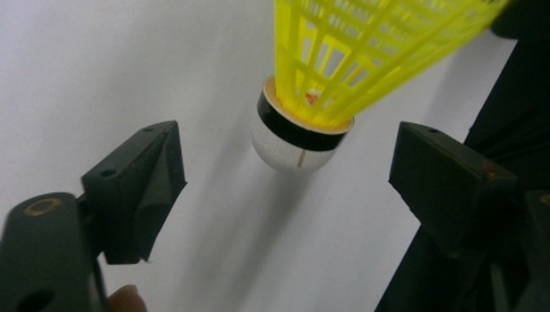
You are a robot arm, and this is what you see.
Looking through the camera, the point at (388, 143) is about 19 cm away.
